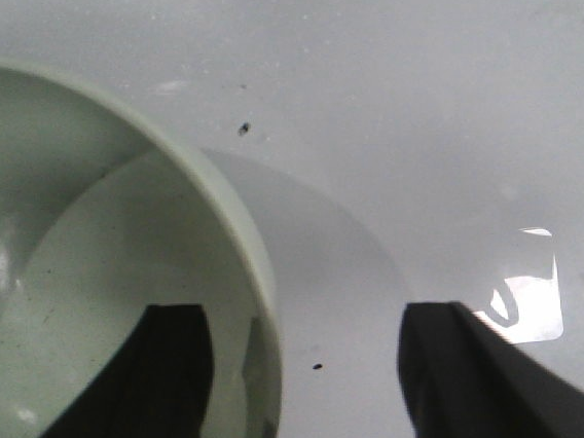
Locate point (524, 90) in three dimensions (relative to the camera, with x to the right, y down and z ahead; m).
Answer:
(0.066, -0.036, 0.143)

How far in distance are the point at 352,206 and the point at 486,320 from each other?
2.13 inches

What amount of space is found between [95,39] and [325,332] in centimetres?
12.0

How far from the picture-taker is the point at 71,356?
0.182 meters

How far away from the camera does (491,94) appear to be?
145 mm

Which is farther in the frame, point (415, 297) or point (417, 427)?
point (415, 297)

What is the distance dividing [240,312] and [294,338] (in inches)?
0.80

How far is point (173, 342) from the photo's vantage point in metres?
0.098

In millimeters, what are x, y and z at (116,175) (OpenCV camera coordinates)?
(-57, -14, 165)

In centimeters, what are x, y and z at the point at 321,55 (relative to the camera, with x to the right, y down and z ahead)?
(0.9, -4.9, 15.0)

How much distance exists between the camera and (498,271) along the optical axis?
15.4cm

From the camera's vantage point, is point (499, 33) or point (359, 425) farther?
point (359, 425)

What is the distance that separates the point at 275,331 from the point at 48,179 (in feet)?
0.291

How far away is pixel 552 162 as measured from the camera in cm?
14.5

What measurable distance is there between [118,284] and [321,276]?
0.226 feet

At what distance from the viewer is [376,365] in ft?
0.546

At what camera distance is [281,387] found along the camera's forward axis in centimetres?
17.4

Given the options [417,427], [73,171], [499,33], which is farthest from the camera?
[73,171]

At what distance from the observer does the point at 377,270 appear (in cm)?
16.0

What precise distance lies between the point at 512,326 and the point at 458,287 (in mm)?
20

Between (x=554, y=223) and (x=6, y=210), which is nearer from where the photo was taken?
(x=554, y=223)

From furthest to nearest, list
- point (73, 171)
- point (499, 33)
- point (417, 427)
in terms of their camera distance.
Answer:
point (73, 171)
point (499, 33)
point (417, 427)

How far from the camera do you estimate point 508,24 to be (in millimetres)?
140
